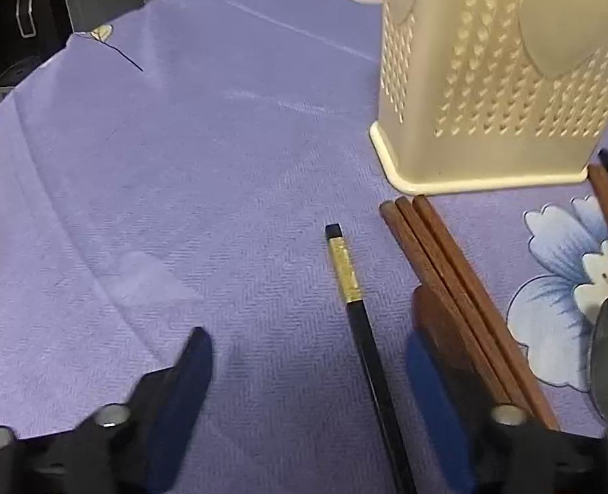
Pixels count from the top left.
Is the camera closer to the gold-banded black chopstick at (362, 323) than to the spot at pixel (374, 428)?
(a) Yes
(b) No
(b) No
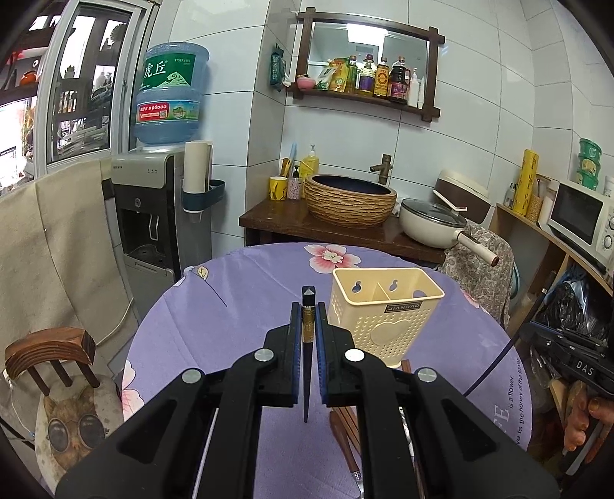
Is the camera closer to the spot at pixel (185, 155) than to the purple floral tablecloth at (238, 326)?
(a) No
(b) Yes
(a) No
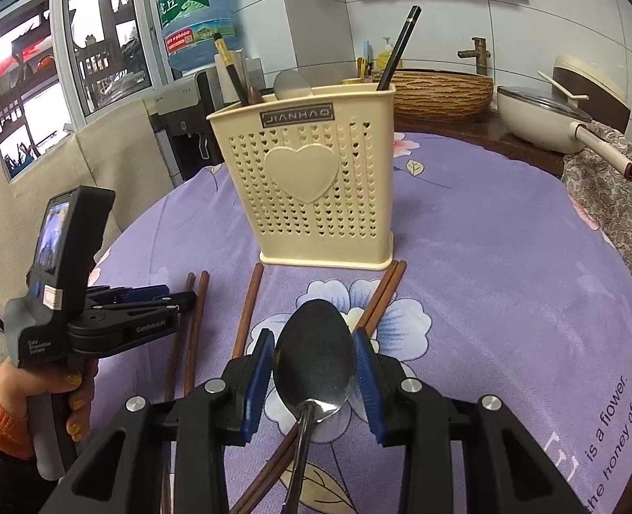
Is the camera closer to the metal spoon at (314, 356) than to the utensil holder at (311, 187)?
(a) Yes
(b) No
(a) Yes
